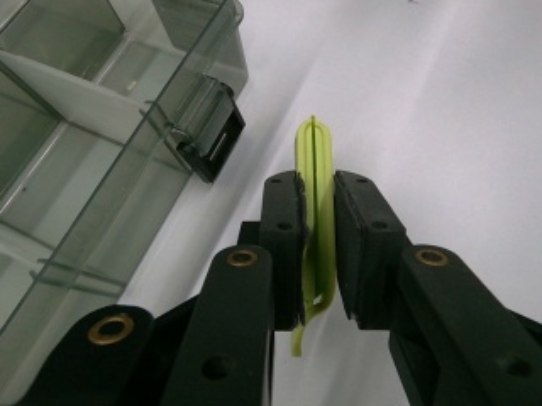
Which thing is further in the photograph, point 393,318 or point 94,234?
point 94,234

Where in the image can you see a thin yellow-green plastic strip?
(317, 153)

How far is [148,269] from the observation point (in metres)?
0.131

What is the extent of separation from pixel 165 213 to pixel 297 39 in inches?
3.67

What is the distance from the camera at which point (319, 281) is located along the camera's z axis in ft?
0.283

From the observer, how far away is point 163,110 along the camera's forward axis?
0.346 feet

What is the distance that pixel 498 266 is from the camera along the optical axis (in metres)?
0.116

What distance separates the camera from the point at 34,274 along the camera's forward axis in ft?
0.303

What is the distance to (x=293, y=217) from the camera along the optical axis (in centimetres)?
7.8

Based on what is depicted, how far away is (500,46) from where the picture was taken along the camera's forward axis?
145mm

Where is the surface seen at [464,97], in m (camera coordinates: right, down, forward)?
(0.076, -0.041, 0.139)

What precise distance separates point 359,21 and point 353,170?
0.072 m

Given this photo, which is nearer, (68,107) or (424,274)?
(424,274)

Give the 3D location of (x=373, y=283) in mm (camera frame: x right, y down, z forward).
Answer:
(20, 16, 70)

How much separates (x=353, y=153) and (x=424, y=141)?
0.027 meters

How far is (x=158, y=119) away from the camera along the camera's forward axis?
0.344 feet

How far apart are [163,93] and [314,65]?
74 mm

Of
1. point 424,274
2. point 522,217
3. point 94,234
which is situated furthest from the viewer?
point 522,217
